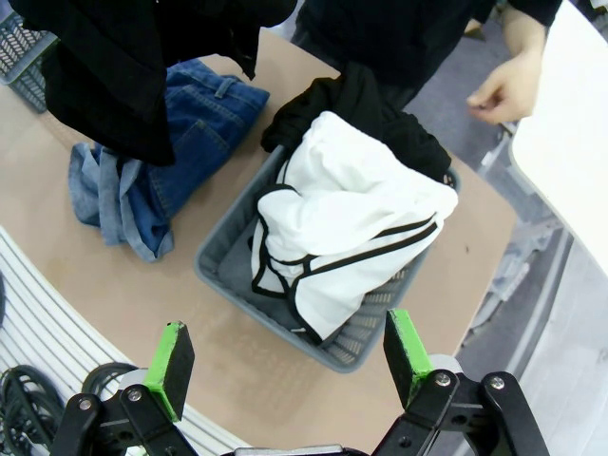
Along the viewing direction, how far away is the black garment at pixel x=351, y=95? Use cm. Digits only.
40.7
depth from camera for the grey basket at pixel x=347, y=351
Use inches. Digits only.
16.4
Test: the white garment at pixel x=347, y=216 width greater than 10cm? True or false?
true
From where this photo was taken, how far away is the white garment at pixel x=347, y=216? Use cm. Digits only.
37.9
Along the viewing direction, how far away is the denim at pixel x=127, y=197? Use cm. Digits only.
41.8
